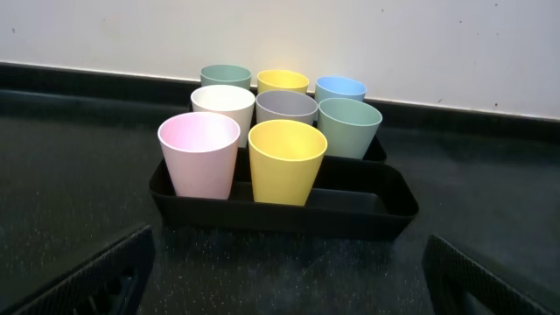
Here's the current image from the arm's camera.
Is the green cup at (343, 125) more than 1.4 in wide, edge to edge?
Yes
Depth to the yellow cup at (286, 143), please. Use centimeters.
Roughly 30.3 cm.
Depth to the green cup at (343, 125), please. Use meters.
Estimated at 0.310 m.
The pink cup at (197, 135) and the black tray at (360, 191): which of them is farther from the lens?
The black tray lies farther out.
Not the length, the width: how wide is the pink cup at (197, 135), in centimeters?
Somewhere near 6.4 cm.
